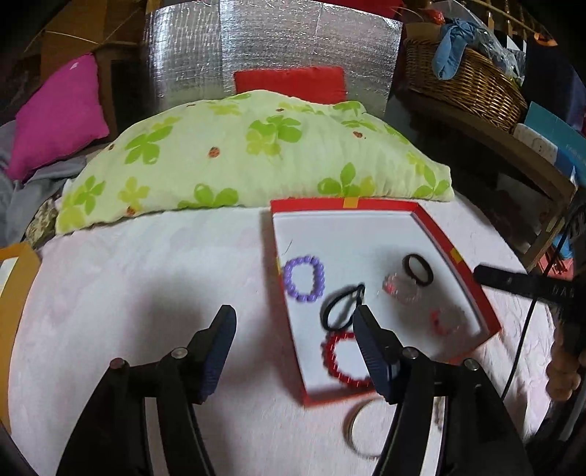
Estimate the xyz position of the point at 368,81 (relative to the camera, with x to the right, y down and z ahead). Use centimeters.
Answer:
(30.6, -68.9, 68.3)

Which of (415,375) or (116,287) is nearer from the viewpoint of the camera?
(415,375)

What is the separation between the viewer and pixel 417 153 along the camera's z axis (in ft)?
1.391

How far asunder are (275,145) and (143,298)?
30.0 cm

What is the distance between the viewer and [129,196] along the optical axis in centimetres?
28.9

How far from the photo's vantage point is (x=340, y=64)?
25.19 inches

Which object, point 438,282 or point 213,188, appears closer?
point 438,282

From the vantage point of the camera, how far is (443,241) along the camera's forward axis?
0.302m

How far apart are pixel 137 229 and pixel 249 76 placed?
68.9cm

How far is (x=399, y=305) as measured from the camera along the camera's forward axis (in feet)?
0.769

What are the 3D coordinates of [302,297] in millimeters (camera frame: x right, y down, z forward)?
(10, 48, 231)

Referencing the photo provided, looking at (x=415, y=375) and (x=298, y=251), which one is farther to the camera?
(x=298, y=251)

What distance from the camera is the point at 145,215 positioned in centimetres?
32.8

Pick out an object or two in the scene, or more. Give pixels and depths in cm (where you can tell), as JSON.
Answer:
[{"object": "clear pink bracelet", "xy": [401, 289]}, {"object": "green floral pillow", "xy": [256, 160], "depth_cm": 33.1}, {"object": "thin metal bangle", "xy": [360, 428]}, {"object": "purple bead bracelet", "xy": [303, 279]}, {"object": "black hair tie", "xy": [342, 305]}, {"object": "shallow red-rimmed tray", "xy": [460, 264], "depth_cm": 26.8}]

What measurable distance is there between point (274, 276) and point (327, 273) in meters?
0.062

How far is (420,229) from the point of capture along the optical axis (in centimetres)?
34.6

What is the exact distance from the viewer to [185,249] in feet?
0.919

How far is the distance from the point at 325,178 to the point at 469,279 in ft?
0.918
